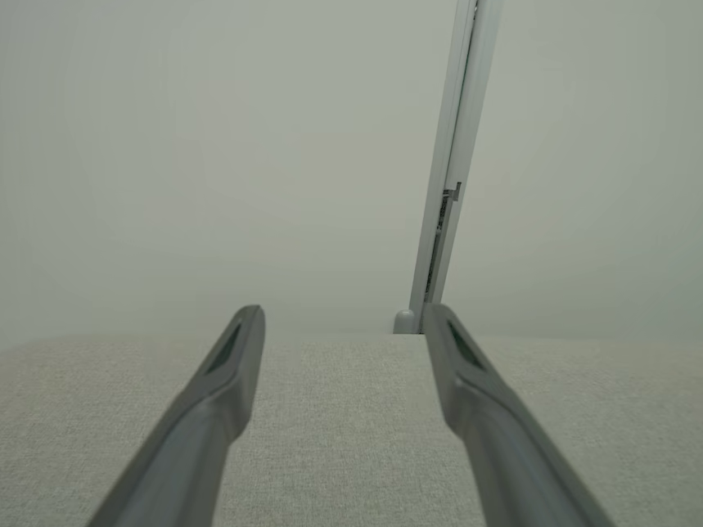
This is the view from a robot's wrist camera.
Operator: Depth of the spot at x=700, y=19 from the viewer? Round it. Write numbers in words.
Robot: Twenty-seven inches
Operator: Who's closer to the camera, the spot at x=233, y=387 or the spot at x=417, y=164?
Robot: The spot at x=233, y=387
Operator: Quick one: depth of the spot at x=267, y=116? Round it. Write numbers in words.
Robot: Twenty-seven inches
